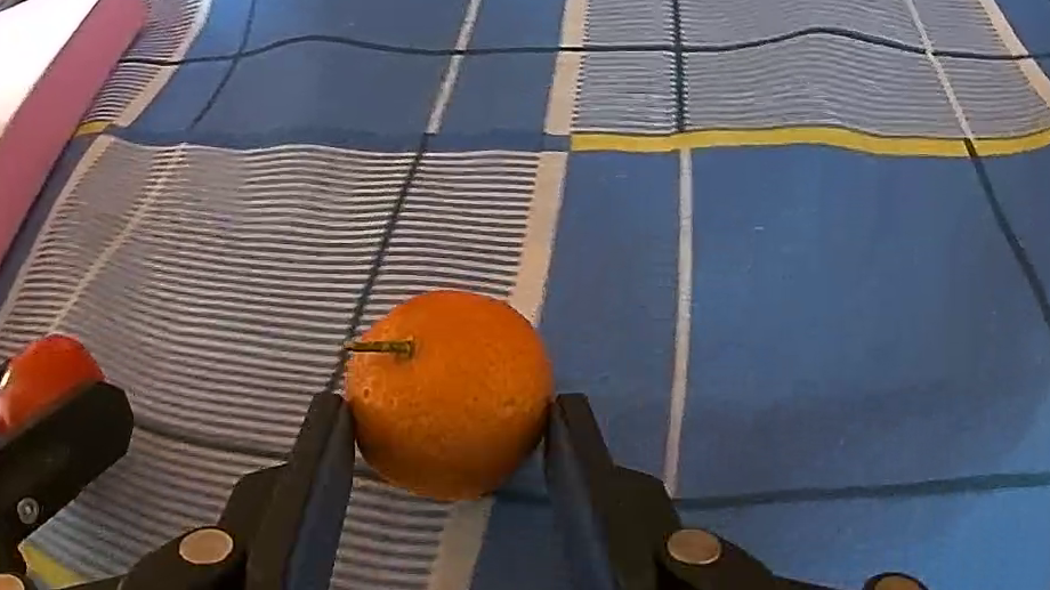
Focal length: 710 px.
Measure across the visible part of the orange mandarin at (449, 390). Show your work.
Actual size ≈ 3.8 cm
Endpoints: (421, 294), (481, 497)
Size in the image = √((481 − 421)² + (497 − 294)²) = 212 px
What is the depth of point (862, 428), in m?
0.12
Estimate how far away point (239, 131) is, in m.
0.24
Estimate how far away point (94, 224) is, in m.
0.22
